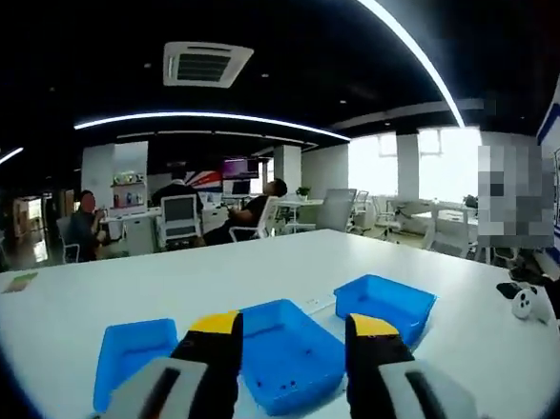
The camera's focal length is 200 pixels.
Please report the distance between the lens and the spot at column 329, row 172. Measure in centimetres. 504 cm, roughly.
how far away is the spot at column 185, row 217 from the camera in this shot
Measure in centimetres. Its depth is about 210 cm.
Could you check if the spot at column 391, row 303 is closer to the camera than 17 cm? No
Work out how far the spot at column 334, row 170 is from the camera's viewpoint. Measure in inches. Roughly 194 in.
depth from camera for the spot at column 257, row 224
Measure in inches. The depth is 80 in.
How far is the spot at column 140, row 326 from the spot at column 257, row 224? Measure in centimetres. approx 181 cm
